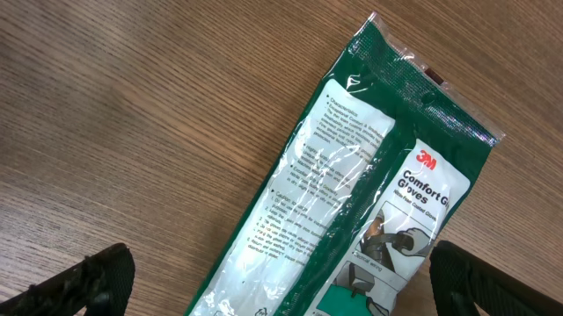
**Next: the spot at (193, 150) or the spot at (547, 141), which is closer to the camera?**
Going with the spot at (193, 150).

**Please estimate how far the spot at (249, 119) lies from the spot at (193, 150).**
3.9 cm

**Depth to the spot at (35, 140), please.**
15.8 cm or so.

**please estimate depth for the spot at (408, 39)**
Close to 19.7 cm.

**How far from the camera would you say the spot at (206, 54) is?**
17.2 cm or so.

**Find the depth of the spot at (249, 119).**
It's about 18.0 cm away.

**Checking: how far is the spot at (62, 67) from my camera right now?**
It's 15.7 cm away.

